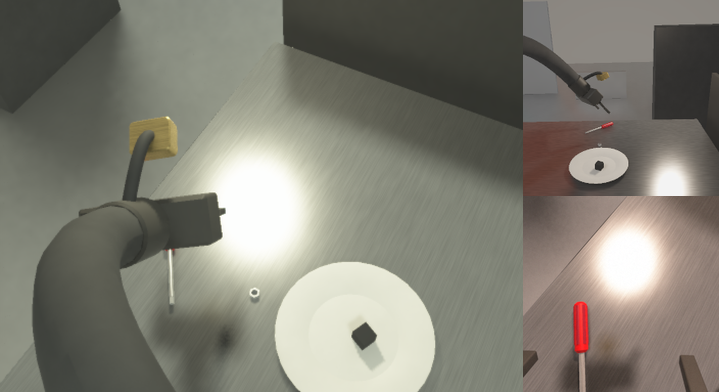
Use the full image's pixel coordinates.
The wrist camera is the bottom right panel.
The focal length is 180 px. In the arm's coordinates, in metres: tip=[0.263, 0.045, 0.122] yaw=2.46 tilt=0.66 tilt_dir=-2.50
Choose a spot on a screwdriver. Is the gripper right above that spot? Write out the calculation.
Screwdriver: pixel (581, 338)
Spot straight below the gripper: (608, 351)
Gap right in the picture ≈ -0.032 m
Gap up in the picture ≈ 0.016 m
Picture right, in the arm's axes = (cos(yaw), sin(yaw)) = (cos(2.46), sin(2.46)) = (-0.777, 0.630)
Picture up, in the arm's axes = (-sin(yaw), cos(yaw)) = (-0.630, -0.777)
Move = gap right · picture right + gap up · picture up = -0.032 · (-0.777, 0.630) + 0.016 · (-0.630, -0.777) = (0.015, -0.033) m
Goal = tip + move = (0.263, 0.045) + (0.015, -0.033) = (0.278, 0.012) m
Distance to move = √(0.015² + (-0.033)²) = 0.036 m
Lined up (within 0.02 m)? 0.036 ≥ 0.02, so no
